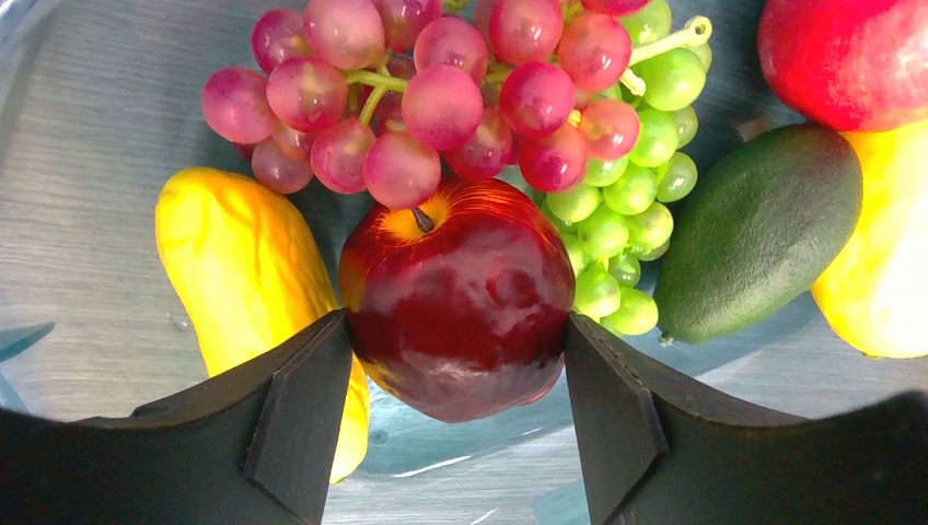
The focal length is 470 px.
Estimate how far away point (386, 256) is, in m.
0.125
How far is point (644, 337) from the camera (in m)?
0.234
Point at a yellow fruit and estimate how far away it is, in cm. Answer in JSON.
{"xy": [252, 283], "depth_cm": 13.7}
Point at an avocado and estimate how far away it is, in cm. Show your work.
Pixel: (755, 231)
Endpoints: (708, 172), (794, 299)
Size in the image = sqrt((794 - 708)^2 + (299 - 172)^2) = 153 px
Actual size ≈ 5.7 cm
Depth = focal length * actual size / size in the image = 470 * 5.7 / 153 = 17.5 cm
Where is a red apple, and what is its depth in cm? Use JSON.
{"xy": [843, 55], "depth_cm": 14.9}
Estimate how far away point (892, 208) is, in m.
0.188
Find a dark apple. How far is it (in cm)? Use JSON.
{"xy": [460, 295], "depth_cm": 11.9}
